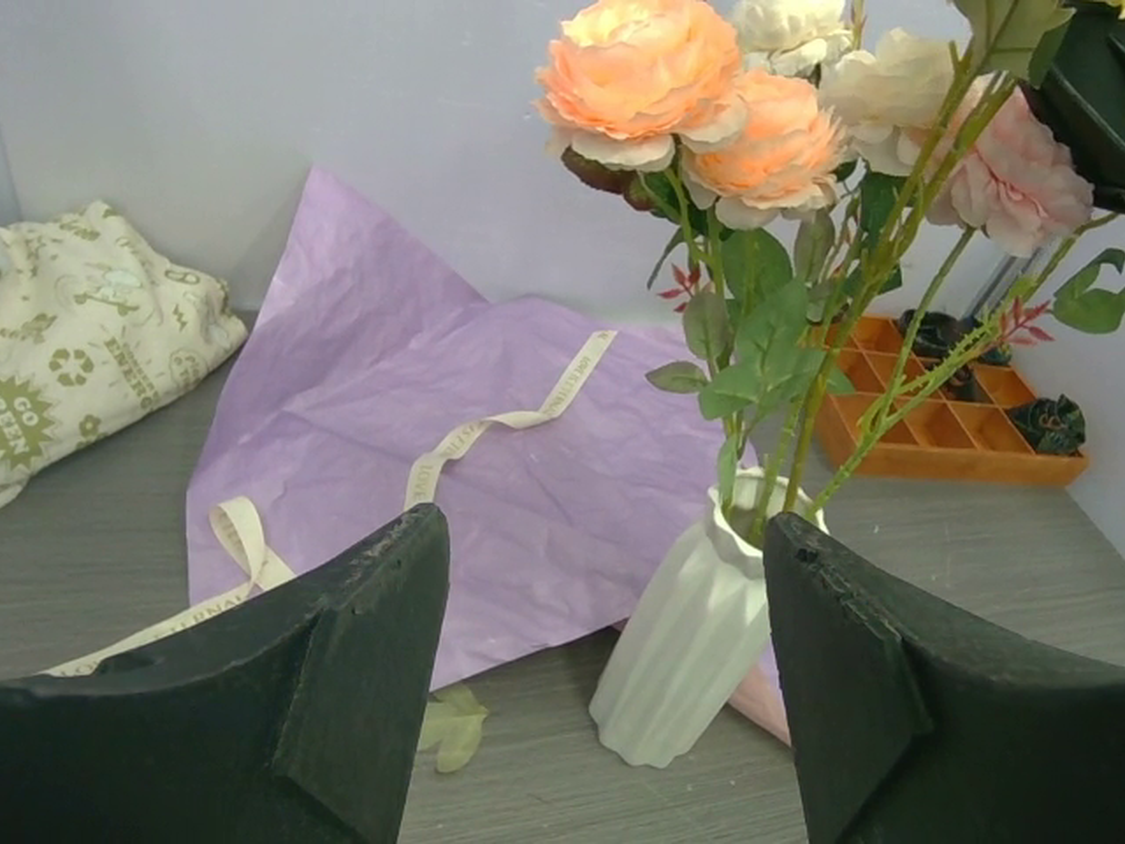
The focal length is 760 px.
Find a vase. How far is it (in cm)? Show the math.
Location: (695, 637)
Endpoints: (639, 605), (746, 673)
Apparent size = √((746 − 639)² + (673 − 605)²) = 127 px
Physical size ≈ 7.5 cm
Distance from the camera = focal length × physical size / apparent size = 760 × 7.5 / 127 = 44.9 cm
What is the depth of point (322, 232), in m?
0.714
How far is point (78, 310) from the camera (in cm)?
59.3
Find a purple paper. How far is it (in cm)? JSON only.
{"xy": [384, 359], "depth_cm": 75.7}
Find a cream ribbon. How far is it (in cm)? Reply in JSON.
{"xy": [234, 514], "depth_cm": 57.1}
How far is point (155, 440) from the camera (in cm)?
62.1
